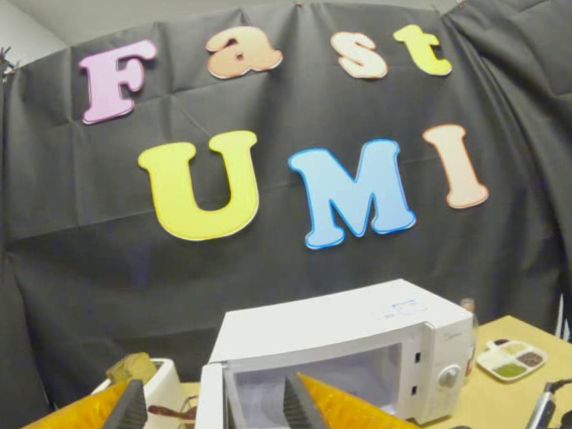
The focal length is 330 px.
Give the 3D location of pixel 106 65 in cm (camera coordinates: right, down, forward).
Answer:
(-61.3, -64.6, 93.2)

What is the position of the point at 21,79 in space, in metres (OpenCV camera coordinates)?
(-0.965, -0.639, 0.830)

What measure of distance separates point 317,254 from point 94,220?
63.3 centimetres

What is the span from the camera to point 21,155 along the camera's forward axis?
2.465 feet

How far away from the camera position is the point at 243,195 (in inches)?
34.69

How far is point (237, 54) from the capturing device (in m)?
1.01

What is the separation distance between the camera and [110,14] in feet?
4.67

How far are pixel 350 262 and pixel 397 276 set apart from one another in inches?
6.18

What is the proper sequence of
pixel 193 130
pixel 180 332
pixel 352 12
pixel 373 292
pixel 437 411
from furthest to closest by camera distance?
pixel 352 12 → pixel 193 130 → pixel 180 332 → pixel 373 292 → pixel 437 411

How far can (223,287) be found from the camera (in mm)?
815

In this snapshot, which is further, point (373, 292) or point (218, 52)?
point (218, 52)

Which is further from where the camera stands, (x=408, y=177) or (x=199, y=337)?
(x=408, y=177)

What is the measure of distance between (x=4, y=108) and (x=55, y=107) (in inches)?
8.83

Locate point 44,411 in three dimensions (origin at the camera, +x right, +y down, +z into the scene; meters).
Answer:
(-0.661, 0.658, 0.569)

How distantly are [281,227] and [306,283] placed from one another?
183 millimetres

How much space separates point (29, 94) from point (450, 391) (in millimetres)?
1541

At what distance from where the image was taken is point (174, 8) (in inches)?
57.01

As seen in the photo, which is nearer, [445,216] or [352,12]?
[445,216]

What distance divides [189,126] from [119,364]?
30.16 inches

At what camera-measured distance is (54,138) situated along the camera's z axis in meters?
0.82

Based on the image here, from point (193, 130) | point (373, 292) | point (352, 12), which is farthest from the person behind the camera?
point (352, 12)

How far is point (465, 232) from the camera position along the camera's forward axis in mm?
937

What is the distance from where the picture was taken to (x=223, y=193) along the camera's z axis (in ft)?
2.88
